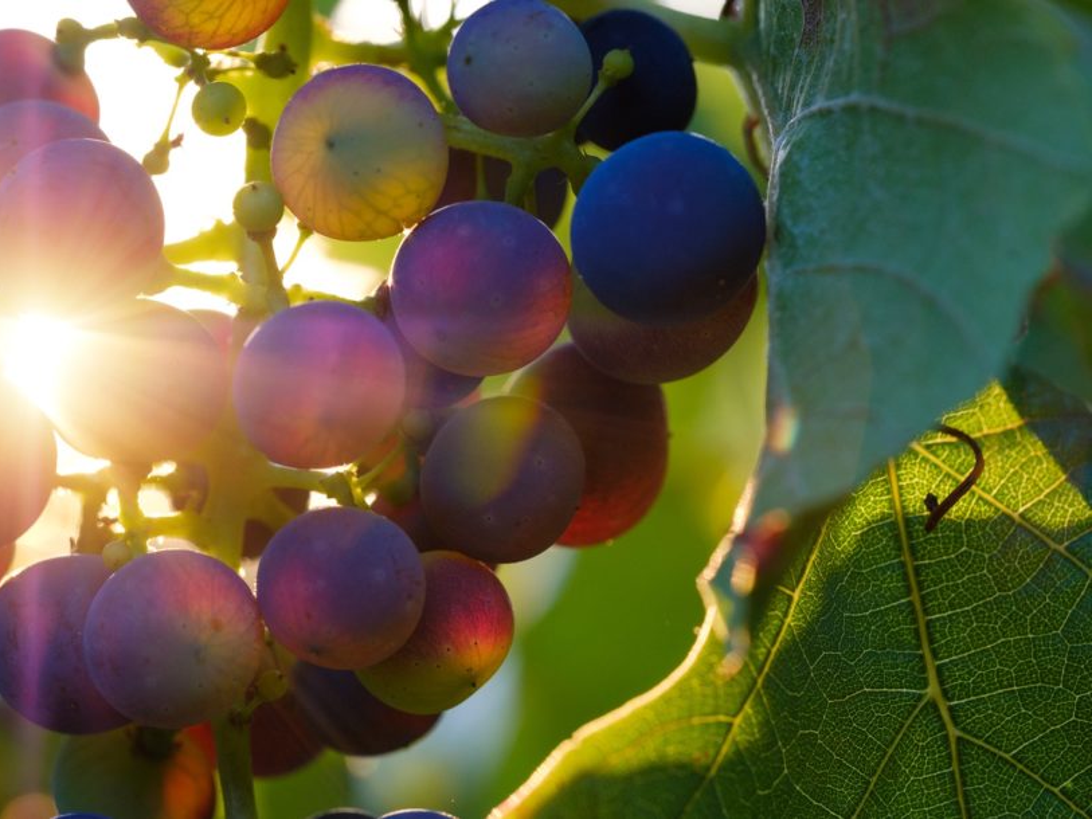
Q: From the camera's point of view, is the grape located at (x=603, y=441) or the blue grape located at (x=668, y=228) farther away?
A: the grape
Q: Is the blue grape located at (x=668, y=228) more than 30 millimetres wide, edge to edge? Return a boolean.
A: false
